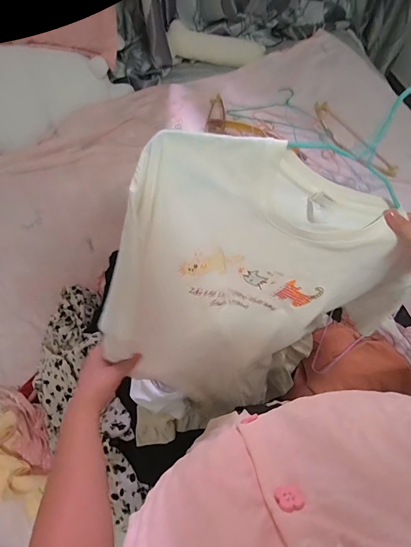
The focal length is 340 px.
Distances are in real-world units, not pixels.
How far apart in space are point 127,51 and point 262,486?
4.758 ft

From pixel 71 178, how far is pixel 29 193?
5.34 inches

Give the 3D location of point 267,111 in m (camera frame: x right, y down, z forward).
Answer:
(0.216, -0.569, 1.202)

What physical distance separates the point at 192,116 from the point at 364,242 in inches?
36.65

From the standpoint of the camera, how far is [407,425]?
0.228 metres

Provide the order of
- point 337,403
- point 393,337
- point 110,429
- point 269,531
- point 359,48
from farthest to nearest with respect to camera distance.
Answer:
point 359,48 → point 393,337 → point 110,429 → point 337,403 → point 269,531

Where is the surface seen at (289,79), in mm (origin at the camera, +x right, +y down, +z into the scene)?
(297, -688, 1215)

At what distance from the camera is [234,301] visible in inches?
22.24

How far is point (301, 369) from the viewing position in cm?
78.4

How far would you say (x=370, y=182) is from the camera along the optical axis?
104.0 centimetres

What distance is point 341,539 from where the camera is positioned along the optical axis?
0.580 feet

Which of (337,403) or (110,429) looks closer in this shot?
(337,403)

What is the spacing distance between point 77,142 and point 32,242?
36.6 cm

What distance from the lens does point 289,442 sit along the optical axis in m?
0.244

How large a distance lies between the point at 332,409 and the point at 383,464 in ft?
0.177

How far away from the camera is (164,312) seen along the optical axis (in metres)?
0.500

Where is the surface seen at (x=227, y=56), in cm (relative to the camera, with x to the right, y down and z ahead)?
(8.0, -79.2, 125.3)

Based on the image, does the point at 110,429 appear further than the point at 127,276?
Yes

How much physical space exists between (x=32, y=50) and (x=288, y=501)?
4.120ft

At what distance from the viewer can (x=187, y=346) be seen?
0.558 m

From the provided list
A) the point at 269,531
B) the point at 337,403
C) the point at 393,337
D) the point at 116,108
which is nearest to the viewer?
the point at 269,531

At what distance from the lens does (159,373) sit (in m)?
0.548

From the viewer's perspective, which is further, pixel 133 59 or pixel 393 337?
pixel 133 59
